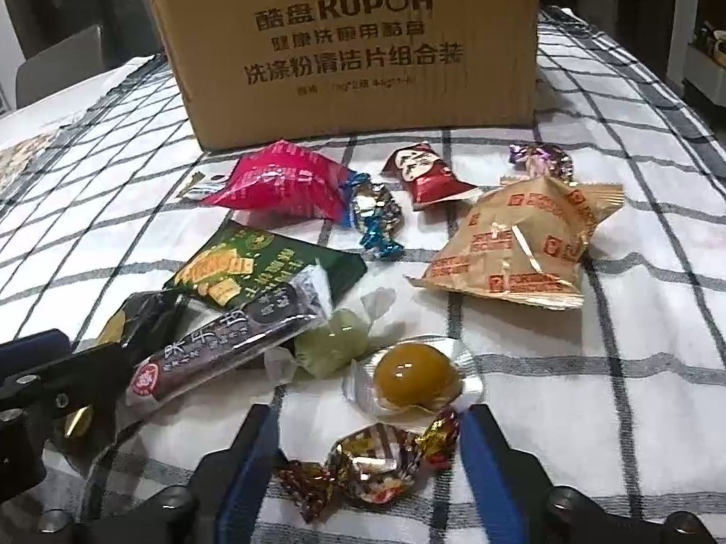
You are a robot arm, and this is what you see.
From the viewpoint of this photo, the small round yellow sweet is 137 millimetres away.
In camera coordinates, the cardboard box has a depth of 210 millimetres.
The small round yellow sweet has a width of 27 millimetres.
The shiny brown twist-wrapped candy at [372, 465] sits 120 millimetres from the camera.
